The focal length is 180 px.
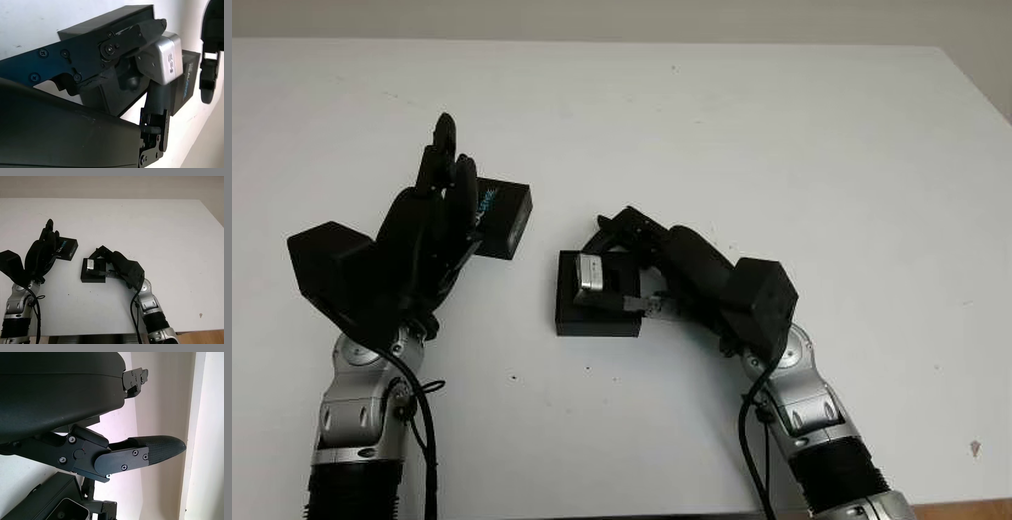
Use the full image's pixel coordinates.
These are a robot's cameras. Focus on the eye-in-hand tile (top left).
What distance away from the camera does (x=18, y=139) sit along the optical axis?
0.053 m

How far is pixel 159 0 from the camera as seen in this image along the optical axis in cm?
21.9

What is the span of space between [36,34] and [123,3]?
94 millimetres

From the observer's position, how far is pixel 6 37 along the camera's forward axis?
0.122m

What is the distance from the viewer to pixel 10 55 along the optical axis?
0.127m

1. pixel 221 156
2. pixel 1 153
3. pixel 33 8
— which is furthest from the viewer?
pixel 221 156

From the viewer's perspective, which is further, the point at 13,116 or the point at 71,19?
the point at 71,19

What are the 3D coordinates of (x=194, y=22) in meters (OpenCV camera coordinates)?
(0.150, -0.112, 0.306)

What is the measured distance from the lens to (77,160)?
6.8 centimetres

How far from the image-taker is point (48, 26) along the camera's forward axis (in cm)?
13.8

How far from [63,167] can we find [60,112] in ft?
0.066

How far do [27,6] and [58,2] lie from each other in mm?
23

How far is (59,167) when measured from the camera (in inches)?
2.48

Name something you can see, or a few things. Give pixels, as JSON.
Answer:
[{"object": "dark box", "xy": [111, 21]}]

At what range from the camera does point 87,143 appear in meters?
0.070

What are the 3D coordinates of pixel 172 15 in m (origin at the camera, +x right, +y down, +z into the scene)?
(0.090, -0.101, 0.251)

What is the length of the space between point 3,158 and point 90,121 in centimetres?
2.9

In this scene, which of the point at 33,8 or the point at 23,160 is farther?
the point at 33,8
